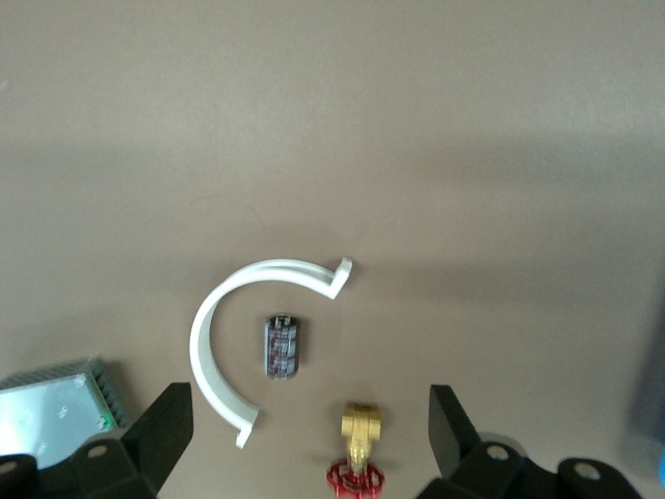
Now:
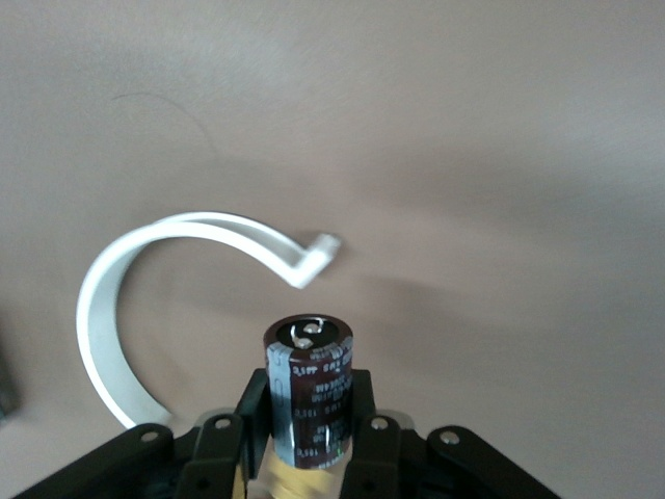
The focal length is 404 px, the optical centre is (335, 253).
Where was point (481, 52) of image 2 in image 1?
[414, 129]
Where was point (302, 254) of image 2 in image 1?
[332, 276]
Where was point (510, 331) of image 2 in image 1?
[479, 296]
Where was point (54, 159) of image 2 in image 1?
[156, 250]
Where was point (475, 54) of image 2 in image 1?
[410, 131]
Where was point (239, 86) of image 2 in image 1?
[270, 179]
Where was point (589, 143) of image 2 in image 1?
[493, 168]
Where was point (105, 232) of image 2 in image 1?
[196, 290]
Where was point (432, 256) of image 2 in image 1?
[416, 258]
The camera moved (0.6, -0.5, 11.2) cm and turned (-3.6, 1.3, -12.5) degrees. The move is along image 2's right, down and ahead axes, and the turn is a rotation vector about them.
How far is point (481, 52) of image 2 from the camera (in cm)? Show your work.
Match in image 1: (414, 129)
Lens distortion: small
Without the rotation = (414, 129) rotated by (3.6, -1.3, 12.5) degrees = (434, 121)
Parallax in y = 121 − 52 = 69 px
Pixels from centre = 121 − 253 = -132 px
Depth = (focal length × move down − pixels from centre × move ahead) / parallax = (404 × (-0.5) − (-132) × 11.2) / 69 = (-202 − (-1478.4)) / 69 = 1276.4 / 69 = 18.5 cm
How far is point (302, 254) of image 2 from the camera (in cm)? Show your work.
Match in image 1: (332, 276)
Lens distortion: small
Without the rotation = (332, 276) rotated by (3.6, -1.3, 12.5) degrees = (321, 249)
Parallax in x = 321 − 302 = 19 px
Pixels from centre = 321 − 335 = -14 px
Depth = (focal length × move right − pixels from centre × move ahead) / parallax = (404 × 0.6 − (-14) × 11.2) / 19 = (242.4 − (-156.8)) / 19 = 399.2 / 19 = 21.0 cm
